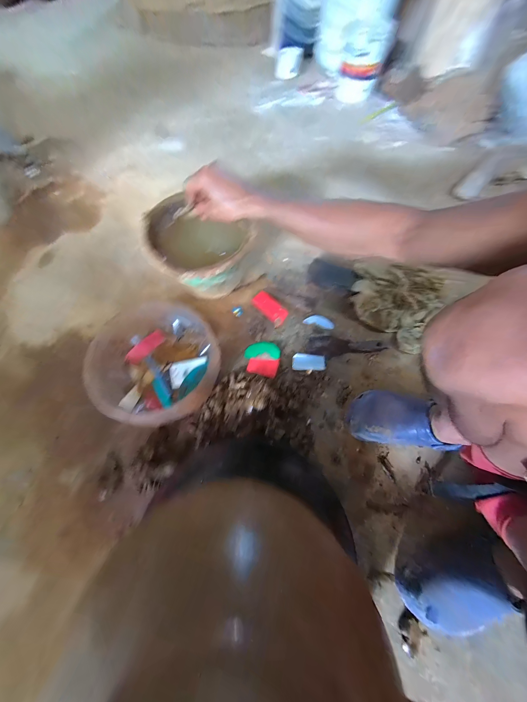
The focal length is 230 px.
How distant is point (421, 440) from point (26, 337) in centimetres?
93.5

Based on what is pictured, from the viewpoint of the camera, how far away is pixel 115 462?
19.21 inches

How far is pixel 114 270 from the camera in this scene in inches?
25.81

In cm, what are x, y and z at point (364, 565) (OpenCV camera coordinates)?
(18.6, 39.5, 42.9)

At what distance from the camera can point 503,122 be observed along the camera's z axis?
0.87 metres

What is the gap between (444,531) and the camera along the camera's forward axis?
1.380 feet

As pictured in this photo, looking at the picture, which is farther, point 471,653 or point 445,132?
point 445,132

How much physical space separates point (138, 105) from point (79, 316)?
1.01m

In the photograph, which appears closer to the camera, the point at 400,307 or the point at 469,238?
the point at 469,238

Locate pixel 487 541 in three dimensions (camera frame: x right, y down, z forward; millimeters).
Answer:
(375, 319, 390)

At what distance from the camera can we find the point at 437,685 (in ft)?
1.17

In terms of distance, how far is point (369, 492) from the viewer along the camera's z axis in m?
0.48

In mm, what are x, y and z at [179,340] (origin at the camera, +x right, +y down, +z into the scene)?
(-208, -27, 574)

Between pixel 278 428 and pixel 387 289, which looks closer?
pixel 278 428

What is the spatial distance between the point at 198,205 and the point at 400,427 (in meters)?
0.56

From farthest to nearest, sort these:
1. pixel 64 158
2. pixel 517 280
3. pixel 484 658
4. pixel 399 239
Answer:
pixel 64 158
pixel 484 658
pixel 399 239
pixel 517 280

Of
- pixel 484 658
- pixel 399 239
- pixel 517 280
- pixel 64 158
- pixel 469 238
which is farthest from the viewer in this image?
pixel 64 158

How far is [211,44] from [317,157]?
1117mm

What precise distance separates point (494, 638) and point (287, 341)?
0.67m

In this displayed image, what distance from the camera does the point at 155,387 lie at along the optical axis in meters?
0.54

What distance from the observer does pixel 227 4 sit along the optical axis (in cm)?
130.8

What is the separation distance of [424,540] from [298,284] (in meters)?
0.61

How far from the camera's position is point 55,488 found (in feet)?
1.49
